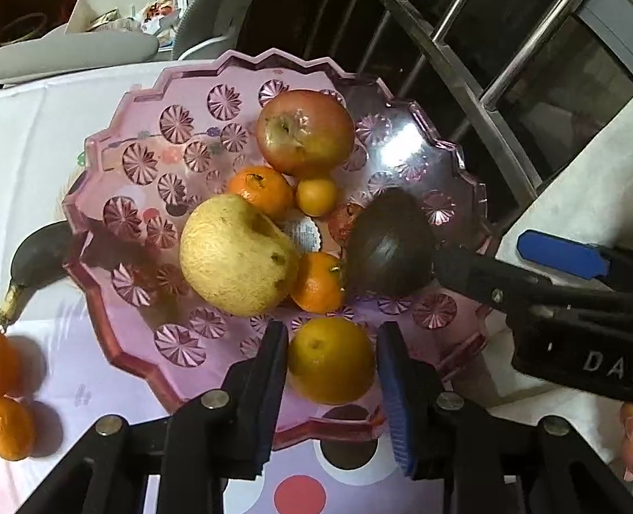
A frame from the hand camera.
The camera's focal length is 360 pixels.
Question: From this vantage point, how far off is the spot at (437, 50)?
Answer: 35.9 cm

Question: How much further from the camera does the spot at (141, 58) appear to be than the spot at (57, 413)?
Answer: 14.2 cm

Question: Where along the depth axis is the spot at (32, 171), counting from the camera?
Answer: 22.9 cm

